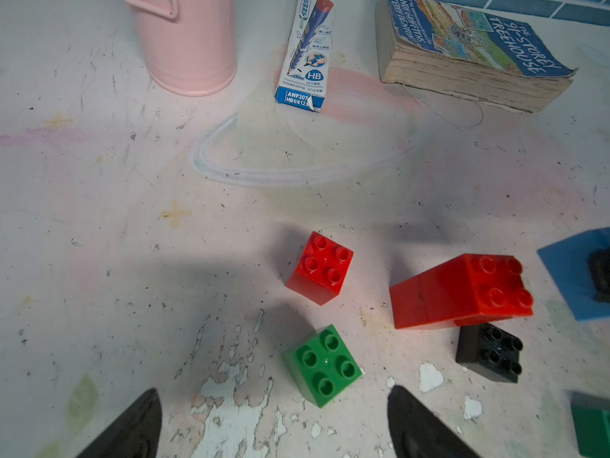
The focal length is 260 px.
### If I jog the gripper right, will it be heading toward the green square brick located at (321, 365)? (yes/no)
Yes.

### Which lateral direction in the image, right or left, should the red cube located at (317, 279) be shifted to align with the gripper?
Left.

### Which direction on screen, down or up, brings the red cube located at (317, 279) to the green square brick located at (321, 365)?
Down.

